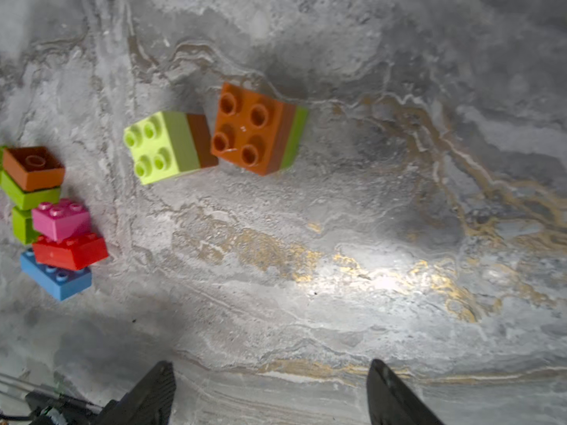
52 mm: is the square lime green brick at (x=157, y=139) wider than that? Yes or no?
no

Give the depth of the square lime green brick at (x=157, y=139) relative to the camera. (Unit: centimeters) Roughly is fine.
approx. 14 cm

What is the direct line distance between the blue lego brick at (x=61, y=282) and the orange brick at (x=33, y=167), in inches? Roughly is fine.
approx. 4 in

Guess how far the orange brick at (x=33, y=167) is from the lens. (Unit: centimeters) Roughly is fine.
approx. 23 cm

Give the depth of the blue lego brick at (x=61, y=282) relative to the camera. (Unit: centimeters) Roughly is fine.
approx. 25 cm

